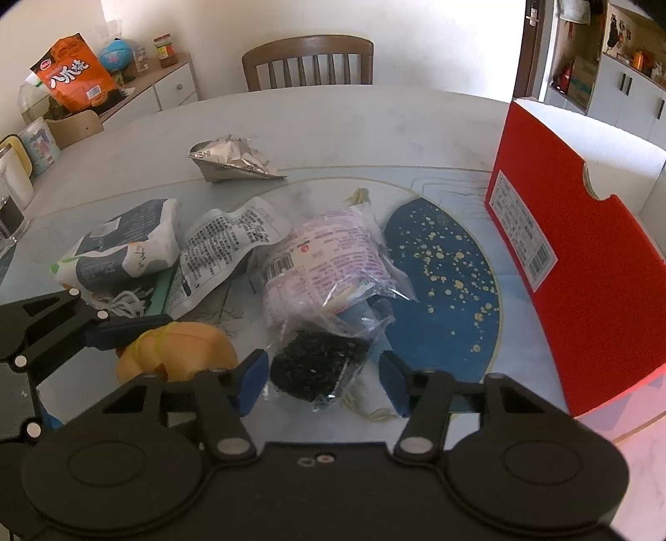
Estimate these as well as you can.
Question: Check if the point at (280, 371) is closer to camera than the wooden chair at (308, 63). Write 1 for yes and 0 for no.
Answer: 1

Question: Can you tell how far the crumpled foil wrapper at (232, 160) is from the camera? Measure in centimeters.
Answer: 26.6 centimetres.

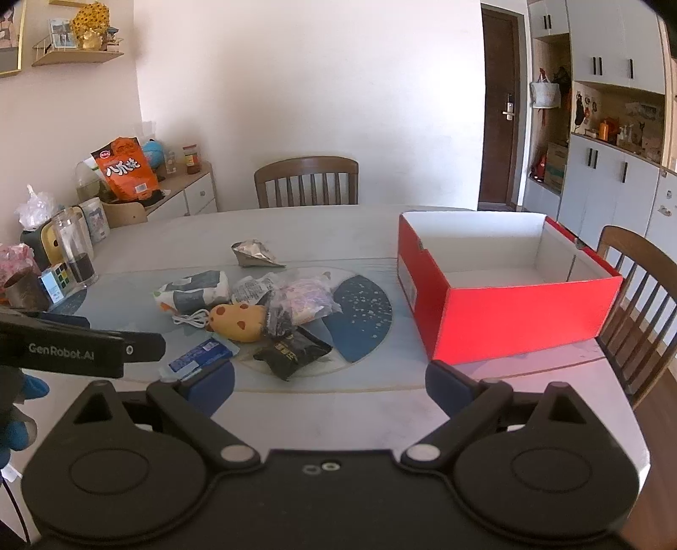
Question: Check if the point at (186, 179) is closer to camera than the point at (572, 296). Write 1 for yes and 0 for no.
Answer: 0

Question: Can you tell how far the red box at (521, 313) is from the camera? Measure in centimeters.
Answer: 29.1 centimetres.

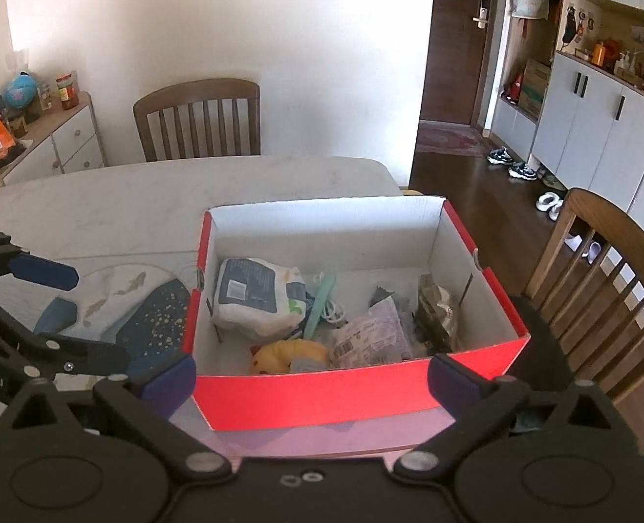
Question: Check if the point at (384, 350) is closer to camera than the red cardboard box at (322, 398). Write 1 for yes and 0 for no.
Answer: 0

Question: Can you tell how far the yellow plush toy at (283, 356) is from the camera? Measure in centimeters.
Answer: 31.1 centimetres.

